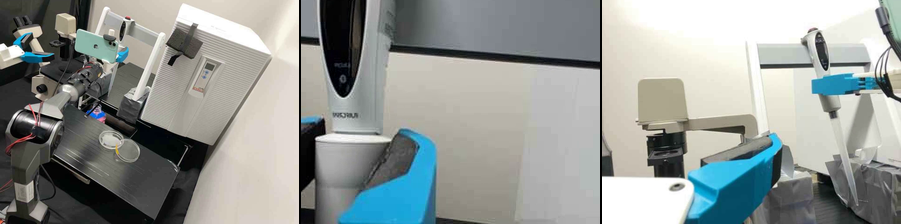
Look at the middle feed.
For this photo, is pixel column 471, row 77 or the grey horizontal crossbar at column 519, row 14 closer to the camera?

Looks like the grey horizontal crossbar at column 519, row 14.

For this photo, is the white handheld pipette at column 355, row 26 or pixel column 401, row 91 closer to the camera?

Looks like the white handheld pipette at column 355, row 26.

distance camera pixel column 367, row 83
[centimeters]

Somewhere near 13.6 centimeters.

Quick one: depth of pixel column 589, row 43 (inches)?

It's roughly 7.2 inches from the lens.

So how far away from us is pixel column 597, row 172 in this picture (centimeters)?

About 28.6 centimeters from the camera.

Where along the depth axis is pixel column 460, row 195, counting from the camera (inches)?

It's roughly 34.4 inches from the lens.

